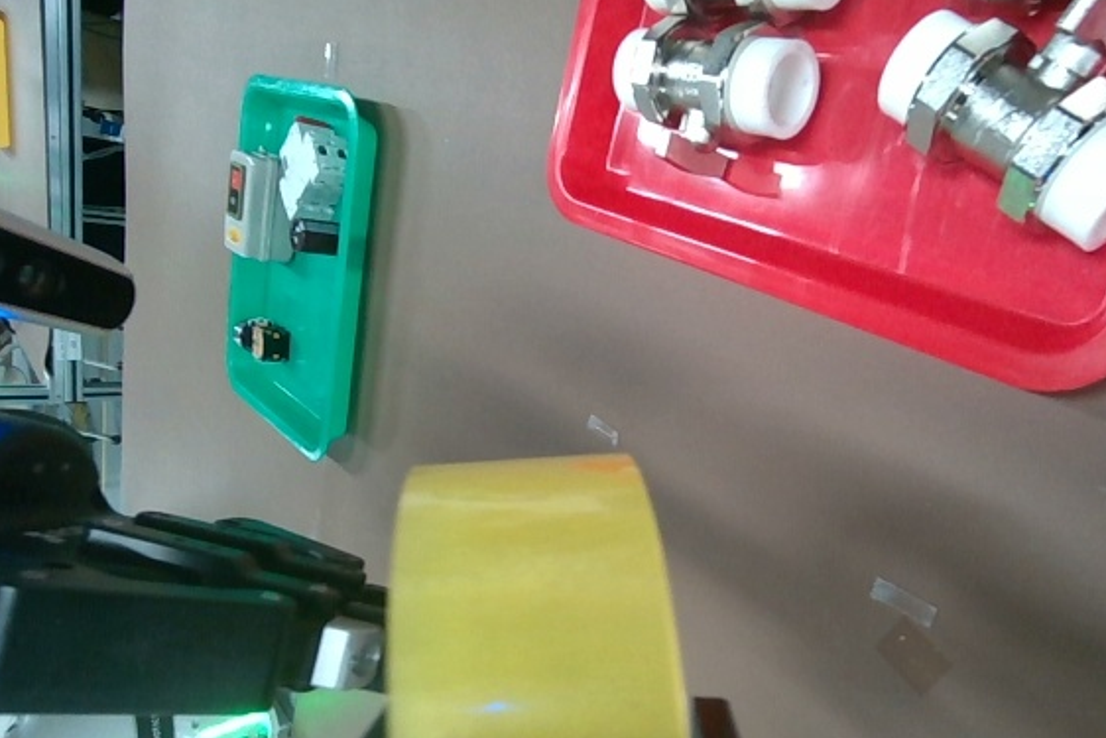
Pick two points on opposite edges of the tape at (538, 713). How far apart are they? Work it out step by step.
True span ≈ 4.9 cm
Opposite edges: (389, 700), (682, 690)
Span in pixels = sqrt((682 - 389)^2 + (700 - 690)^2) = 293 px
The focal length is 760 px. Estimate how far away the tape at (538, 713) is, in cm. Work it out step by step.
Depth = focal length * true span / span in pixels = 760 * 4.9 / 293 = 12.7 cm
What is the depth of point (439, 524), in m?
0.14
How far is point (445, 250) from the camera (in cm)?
59.4
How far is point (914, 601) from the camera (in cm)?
34.9
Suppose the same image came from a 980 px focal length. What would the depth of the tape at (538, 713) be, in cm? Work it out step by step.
Depth = focal length * true span / span in pixels = 980 * 4.9 / 293 = 16.4 cm
